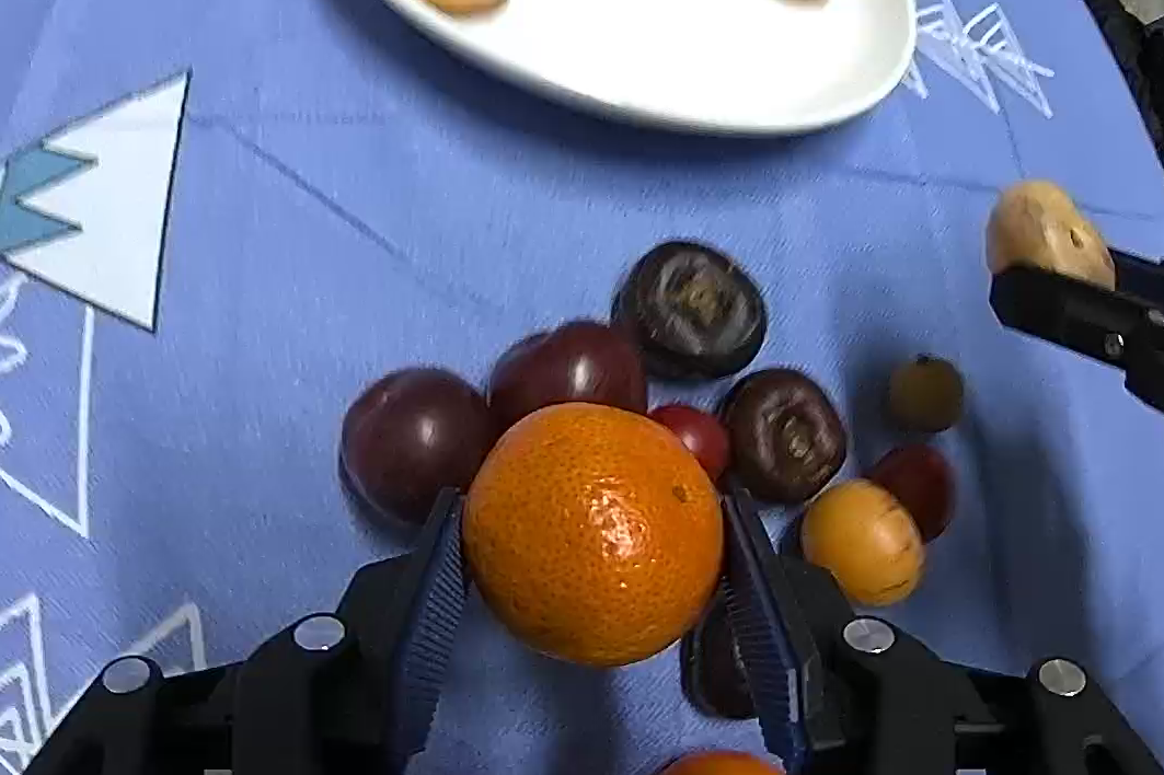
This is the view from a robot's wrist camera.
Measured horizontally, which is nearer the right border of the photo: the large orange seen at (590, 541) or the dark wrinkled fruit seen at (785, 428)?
The dark wrinkled fruit.

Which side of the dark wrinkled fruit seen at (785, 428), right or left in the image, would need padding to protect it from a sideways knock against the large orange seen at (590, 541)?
Left.

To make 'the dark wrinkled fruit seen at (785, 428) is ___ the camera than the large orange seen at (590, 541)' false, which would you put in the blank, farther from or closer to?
Closer to.

